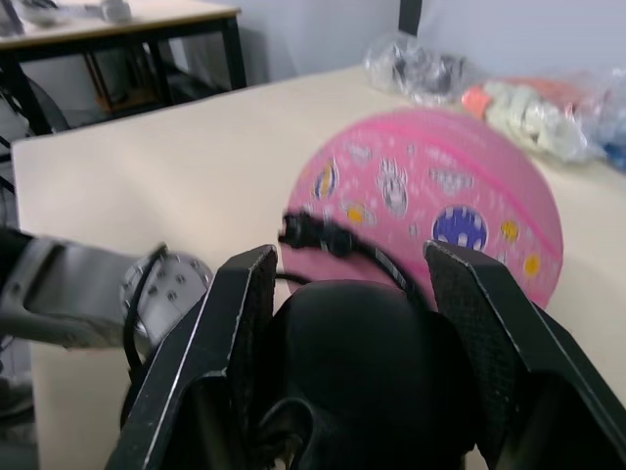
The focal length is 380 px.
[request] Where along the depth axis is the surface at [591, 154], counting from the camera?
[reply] I'd estimate 485 millimetres.
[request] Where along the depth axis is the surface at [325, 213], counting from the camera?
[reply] I'd estimate 211 millimetres.
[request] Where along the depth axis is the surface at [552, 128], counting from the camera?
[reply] I'd estimate 497 millimetres.
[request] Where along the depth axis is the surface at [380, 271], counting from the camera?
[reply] I'd estimate 190 millimetres.
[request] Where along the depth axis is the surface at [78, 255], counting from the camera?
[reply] I'd estimate 237 millimetres.
